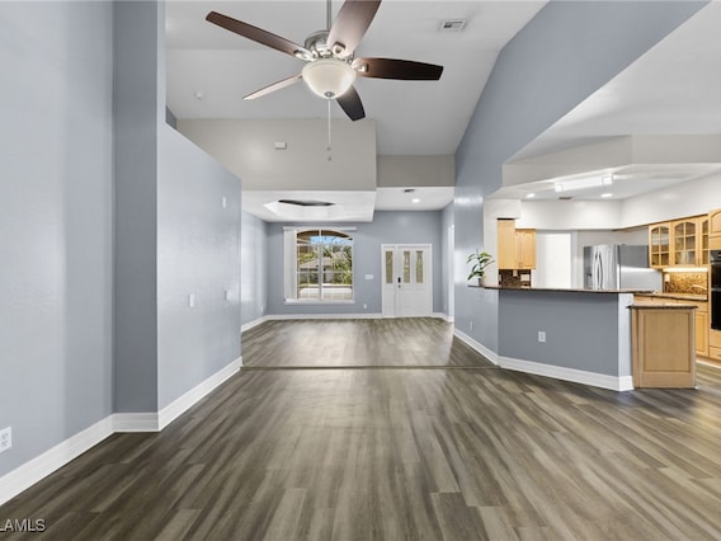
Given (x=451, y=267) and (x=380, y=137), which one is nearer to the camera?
(x=380, y=137)

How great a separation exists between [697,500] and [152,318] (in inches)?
147

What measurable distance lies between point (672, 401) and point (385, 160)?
19.0 feet

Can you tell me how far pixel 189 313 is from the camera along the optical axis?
11.7 ft

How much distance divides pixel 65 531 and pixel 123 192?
2.28 m

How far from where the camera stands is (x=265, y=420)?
3.18 meters

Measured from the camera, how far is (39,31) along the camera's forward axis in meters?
2.35

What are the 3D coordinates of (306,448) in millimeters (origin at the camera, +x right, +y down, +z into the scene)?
(-383, 1262, 2663)

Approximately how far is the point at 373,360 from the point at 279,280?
5573 mm

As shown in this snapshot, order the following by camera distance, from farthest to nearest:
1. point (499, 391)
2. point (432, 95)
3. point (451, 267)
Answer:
1. point (451, 267)
2. point (432, 95)
3. point (499, 391)

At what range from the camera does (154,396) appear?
3011 mm

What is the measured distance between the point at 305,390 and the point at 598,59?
12.8 feet

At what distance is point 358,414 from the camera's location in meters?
3.28

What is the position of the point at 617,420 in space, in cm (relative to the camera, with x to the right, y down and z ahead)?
(213, 124, 309)

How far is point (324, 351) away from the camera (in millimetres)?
5917

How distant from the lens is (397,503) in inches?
79.4

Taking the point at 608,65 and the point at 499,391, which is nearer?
the point at 608,65

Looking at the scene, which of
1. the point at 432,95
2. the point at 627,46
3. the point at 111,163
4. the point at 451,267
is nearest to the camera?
the point at 627,46

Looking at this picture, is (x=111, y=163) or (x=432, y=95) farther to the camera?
(x=432, y=95)

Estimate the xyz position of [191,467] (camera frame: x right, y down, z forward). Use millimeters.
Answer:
(-1088, 1266, 2420)

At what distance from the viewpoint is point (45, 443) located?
233 cm

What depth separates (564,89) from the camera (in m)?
3.34

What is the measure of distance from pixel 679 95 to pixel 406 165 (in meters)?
4.91
